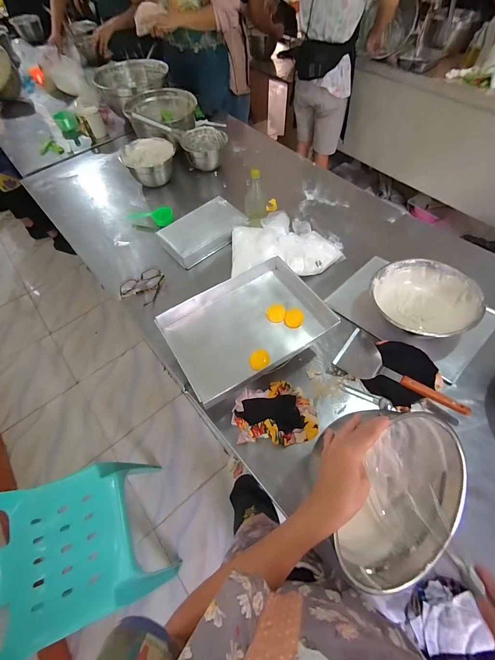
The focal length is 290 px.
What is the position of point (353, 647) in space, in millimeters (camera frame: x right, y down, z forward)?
(75, 223, 201)

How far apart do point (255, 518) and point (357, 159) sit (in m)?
2.601

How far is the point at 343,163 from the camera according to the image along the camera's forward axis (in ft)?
7.935

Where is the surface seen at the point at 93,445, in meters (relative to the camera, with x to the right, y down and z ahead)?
(-0.722, 0.543, 1.347)

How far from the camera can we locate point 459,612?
0.435 meters

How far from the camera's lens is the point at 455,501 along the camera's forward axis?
0.454m

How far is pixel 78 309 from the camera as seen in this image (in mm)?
1857

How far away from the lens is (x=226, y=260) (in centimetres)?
89.2

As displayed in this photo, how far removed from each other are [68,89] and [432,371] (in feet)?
6.917

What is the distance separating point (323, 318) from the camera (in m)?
0.675

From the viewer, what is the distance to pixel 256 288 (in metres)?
0.700

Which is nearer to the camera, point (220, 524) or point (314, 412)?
point (314, 412)

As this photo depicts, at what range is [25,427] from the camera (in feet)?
4.612

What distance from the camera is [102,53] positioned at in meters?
1.714

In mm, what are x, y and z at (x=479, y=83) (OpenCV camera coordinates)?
(1151, -1221, 1420)

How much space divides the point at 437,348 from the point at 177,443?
1.127 meters

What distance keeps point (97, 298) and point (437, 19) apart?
250.4 centimetres

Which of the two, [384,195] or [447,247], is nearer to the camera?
[447,247]

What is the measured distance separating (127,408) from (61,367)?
18.98 inches

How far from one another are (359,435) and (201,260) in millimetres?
675

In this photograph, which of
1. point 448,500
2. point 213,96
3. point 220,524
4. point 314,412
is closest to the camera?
point 448,500

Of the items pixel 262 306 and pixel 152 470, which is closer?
pixel 262 306

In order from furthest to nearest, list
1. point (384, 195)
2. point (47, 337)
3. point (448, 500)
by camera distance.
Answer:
point (384, 195), point (47, 337), point (448, 500)
